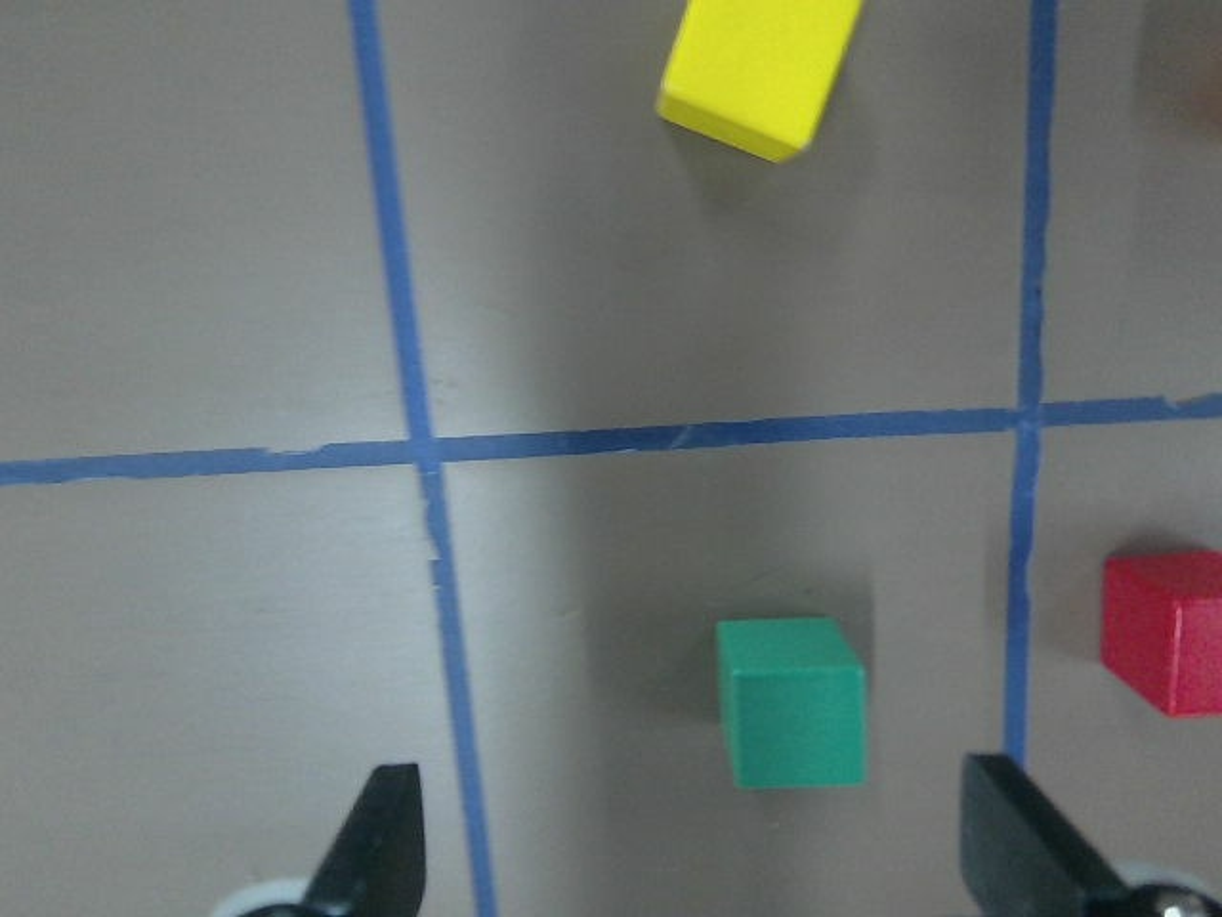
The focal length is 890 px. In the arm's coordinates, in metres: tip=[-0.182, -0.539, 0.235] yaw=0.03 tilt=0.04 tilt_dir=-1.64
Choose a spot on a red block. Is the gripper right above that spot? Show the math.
Red block: at (1159, 597)
Spot straight below the gripper: (649, 509)
Offset right in the picture ≈ 0.210 m
Offset up in the picture ≈ -0.033 m
Picture right, in the arm's axes = (cos(yaw), sin(yaw)) = (cos(0.03), sin(0.03)) = (1.000, 0.030)
Picture up, in the arm's axes = (-sin(yaw), cos(yaw)) = (-0.030, 1.000)
Move = offset right × picture right + offset up × picture up = 0.210 × (1.000, 0.030) + (-0.033) × (-0.030, 1.000) = (0.211, -0.027) m
Target = tip + move = (-0.182, -0.539) + (0.211, -0.027) = (0.029, -0.566) m
Distance to move = √(0.211² + (-0.027)²) = 0.213 m
Lined up (within 0.02 m)? 0.213 ≥ 0.02, so no
